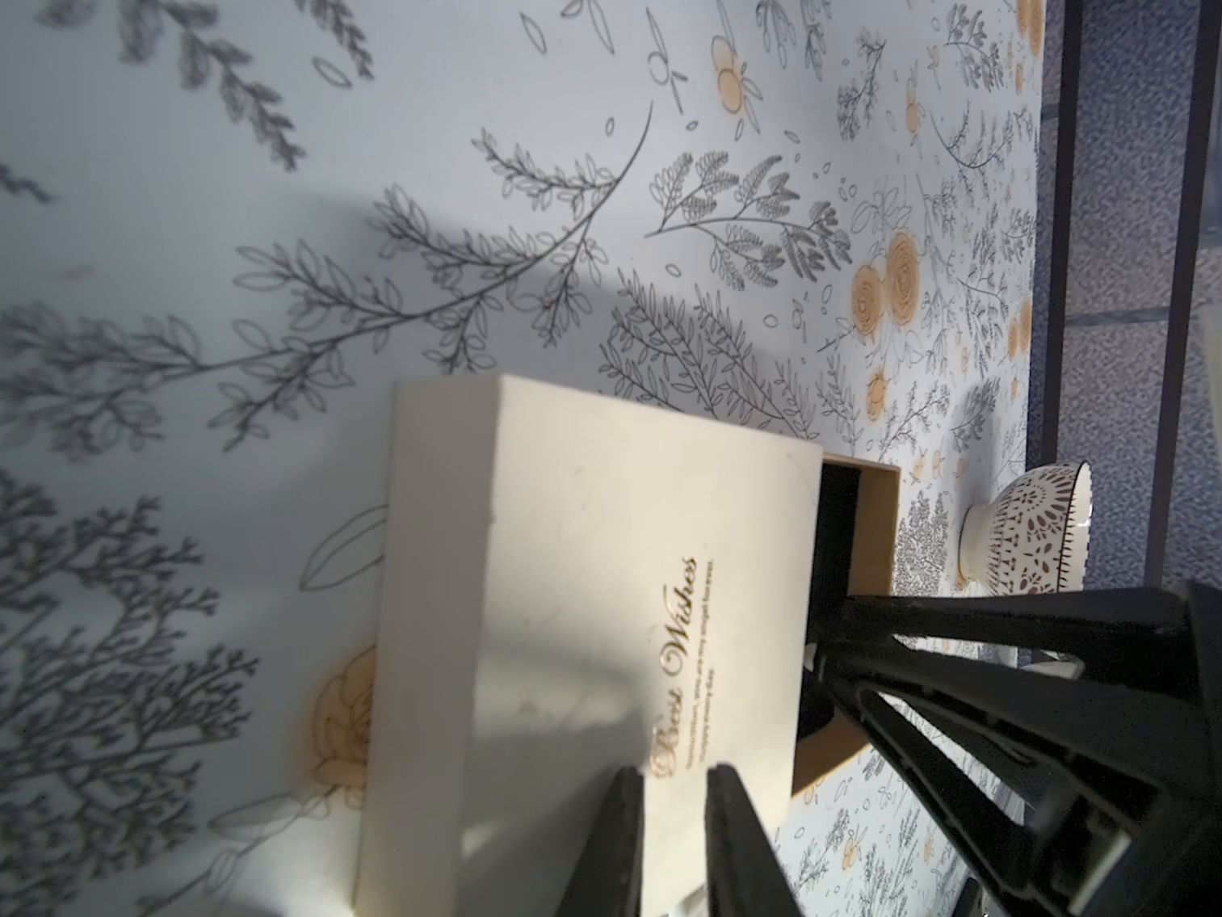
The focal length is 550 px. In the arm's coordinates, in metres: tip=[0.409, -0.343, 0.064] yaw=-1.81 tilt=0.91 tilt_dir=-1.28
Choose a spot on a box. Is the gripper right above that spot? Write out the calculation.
Box: at (602, 536)
Going straight down, the gripper lands at: (650, 781)
Gap right in the image ≈ -0.013 m
Gap up in the image ≈ 0.043 m
Image right, in the arm's axes = (cos(yaw), sin(yaw)) = (cos(-1.81), sin(-1.81)) = (-0.237, -0.972)
Image up, in the arm's axes = (-sin(yaw), cos(yaw)) = (0.972, -0.237)
Move = gap right × image right + gap up × image up = -0.013 × (-0.237, -0.972) + 0.043 × (0.972, -0.237) = (0.045, 0.002) m
New position = tip + move = (0.409, -0.343) + (0.045, 0.002) = (0.454, -0.341) m
Length of the move = √(0.045² + 0.002²) = 0.045 m
Lined up (within 0.02 m)? 0.045 ≥ 0.02, so no
